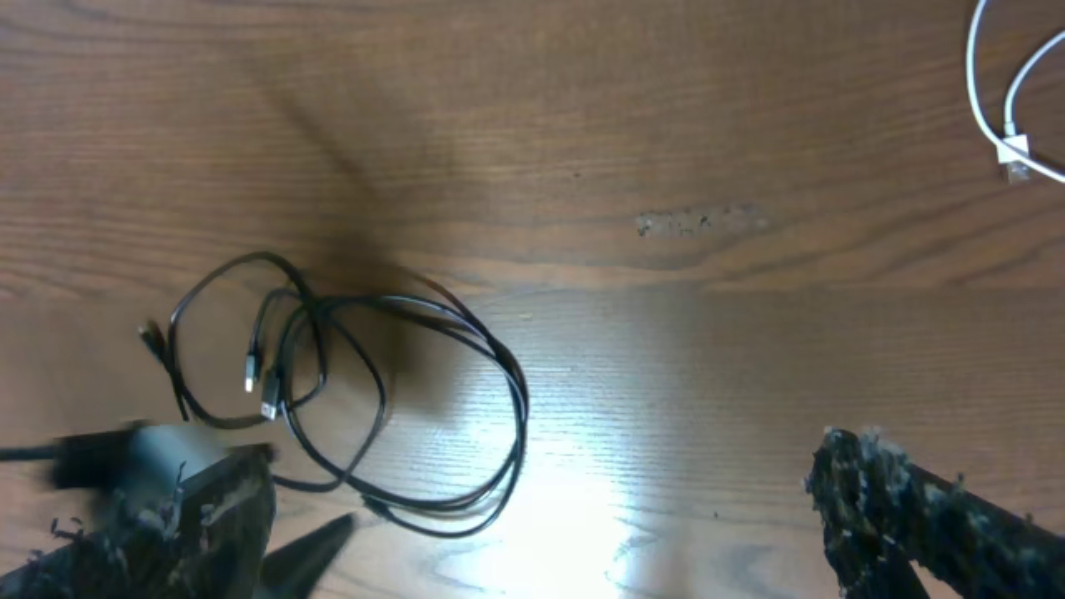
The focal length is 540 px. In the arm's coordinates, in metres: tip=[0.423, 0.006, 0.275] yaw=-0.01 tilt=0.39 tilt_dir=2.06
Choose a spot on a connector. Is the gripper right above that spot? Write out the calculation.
Connector: at (1015, 168)
Spot straight below the gripper: (608, 311)
Offset right in the image ≈ 0.232 m
Offset up in the image ≈ 0.090 m
Image right, in the arm's axes = (cos(yaw), sin(yaw)) = (cos(-0.01), sin(-0.01)) = (1.000, -0.010)
Image up, in the arm's axes = (-sin(yaw), cos(yaw)) = (0.010, 1.000)
Move = offset right · image right + offset up · image up = 0.232 · (1.000, -0.010) + 0.090 · (0.010, 1.000) = (0.233, 0.088) m
Goal = tip + move = (0.423, 0.006) + (0.233, 0.088) = (0.656, 0.094) m
Length of the move = √(0.233² + 0.088²) = 0.249 m
Lined up (within 0.02 m)? 0.249 ≥ 0.02, so no
